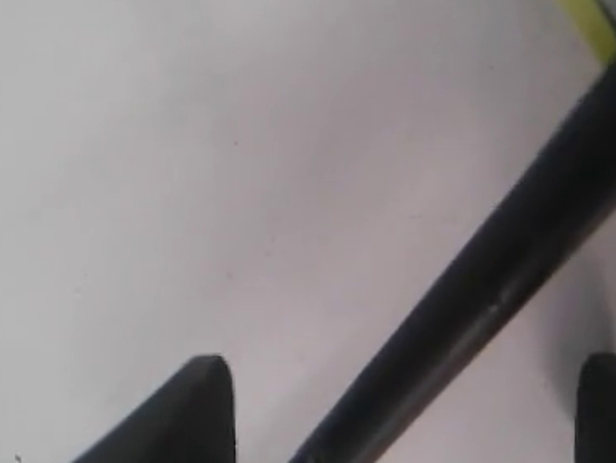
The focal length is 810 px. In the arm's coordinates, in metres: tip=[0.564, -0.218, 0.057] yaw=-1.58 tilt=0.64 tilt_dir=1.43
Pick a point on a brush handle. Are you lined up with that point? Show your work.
Brush handle: pixel (578, 168)
Going straight down, the gripper lands at: (405, 413)
Error right in the image ≈ 0.027 m
Error up in the image ≈ 0.041 m
Image right, in the arm's axes = (cos(yaw), sin(yaw)) = (cos(-1.58), sin(-1.58)) = (-0.009, -1.000)
Image up, in the arm's axes = (-sin(yaw), cos(yaw)) = (1.000, -0.009)
Move = error right × image right + error up × image up = 0.027 × (-0.009, -1.000) + 0.041 × (1.000, -0.009) = (0.041, -0.027) m
New position = tip + move = (0.564, -0.218) + (0.041, -0.027) = (0.605, -0.245) m
Distance to move = √(0.041² + (-0.027)²) = 0.049 m
Lined up (within 0.02 m)? 0.049 ≥ 0.02, so no
